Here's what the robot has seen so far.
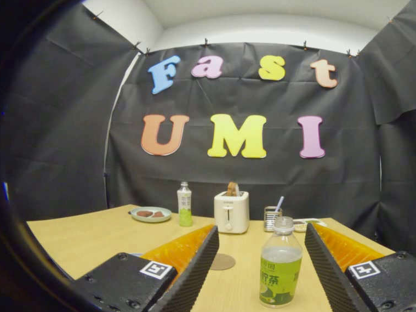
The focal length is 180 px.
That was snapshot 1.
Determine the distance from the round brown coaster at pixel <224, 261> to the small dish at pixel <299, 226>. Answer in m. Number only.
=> 0.403
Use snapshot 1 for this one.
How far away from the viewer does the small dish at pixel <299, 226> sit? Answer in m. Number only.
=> 0.609
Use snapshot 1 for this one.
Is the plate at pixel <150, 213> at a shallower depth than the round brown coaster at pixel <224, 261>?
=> Nope.
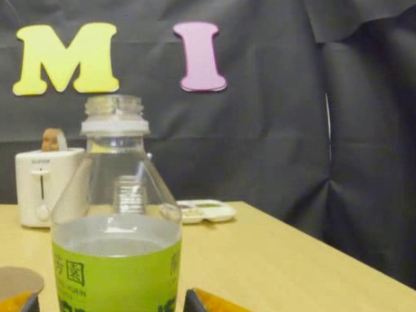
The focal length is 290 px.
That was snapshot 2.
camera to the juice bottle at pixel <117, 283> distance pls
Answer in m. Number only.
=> 0.101
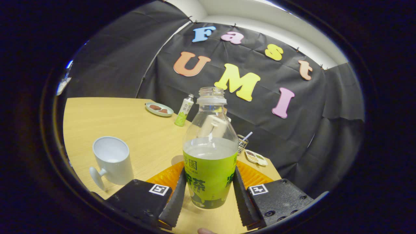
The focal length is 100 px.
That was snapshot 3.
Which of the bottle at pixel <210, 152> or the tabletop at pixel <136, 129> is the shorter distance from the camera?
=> bottle
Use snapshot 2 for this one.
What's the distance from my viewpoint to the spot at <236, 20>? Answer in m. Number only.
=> 0.908
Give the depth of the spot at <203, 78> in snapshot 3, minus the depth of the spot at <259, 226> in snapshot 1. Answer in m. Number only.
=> 0.108
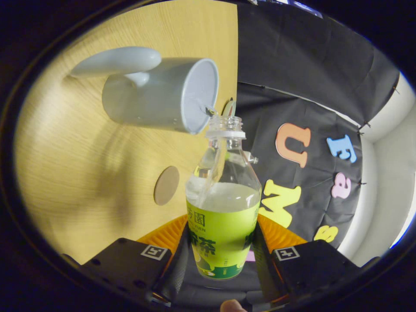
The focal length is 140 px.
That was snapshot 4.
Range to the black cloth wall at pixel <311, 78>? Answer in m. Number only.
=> 0.636
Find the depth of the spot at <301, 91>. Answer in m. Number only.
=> 0.788
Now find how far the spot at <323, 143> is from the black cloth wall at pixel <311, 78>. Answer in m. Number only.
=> 0.587
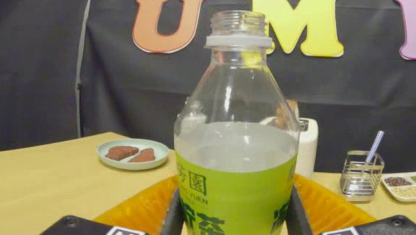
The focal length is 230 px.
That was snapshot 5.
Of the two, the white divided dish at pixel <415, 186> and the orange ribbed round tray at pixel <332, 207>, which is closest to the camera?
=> orange ribbed round tray
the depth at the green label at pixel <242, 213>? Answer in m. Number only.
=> 0.100
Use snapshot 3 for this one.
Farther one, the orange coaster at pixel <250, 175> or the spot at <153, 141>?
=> spot at <153, 141>
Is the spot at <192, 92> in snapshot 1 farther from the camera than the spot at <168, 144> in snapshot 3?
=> Yep.
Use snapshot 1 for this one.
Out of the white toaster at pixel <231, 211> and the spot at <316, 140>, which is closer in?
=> white toaster at pixel <231, 211>
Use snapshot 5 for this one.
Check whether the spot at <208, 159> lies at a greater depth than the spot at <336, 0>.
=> Nope.
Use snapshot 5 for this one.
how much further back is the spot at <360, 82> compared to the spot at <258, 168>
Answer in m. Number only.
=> 0.466
